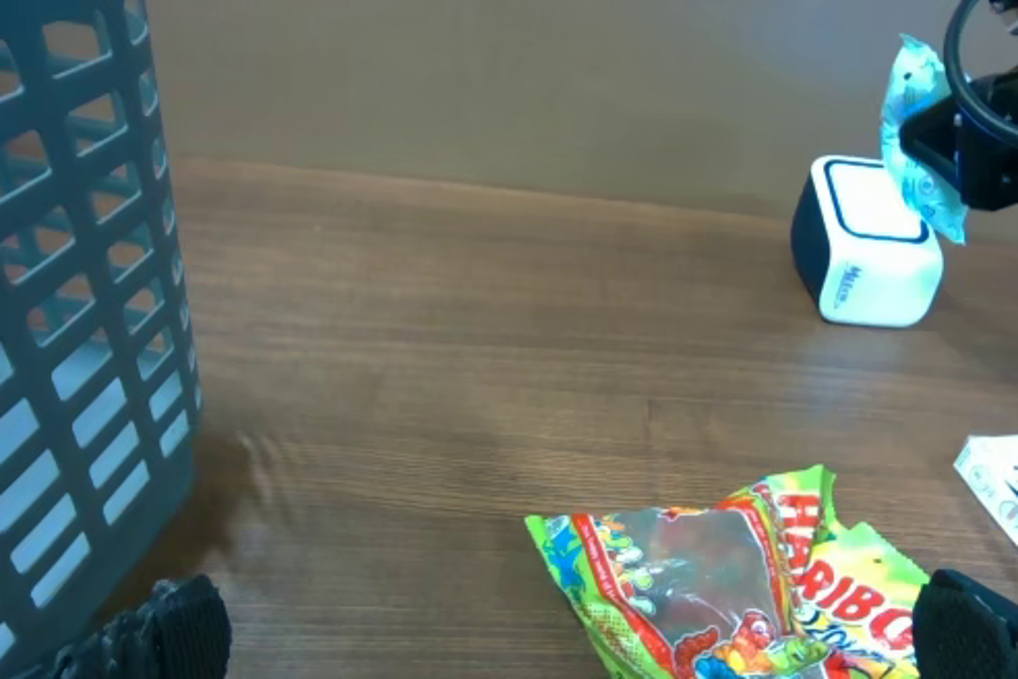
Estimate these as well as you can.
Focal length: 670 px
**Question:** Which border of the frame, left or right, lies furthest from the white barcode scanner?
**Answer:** left

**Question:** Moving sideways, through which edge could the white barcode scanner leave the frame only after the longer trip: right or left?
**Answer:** left

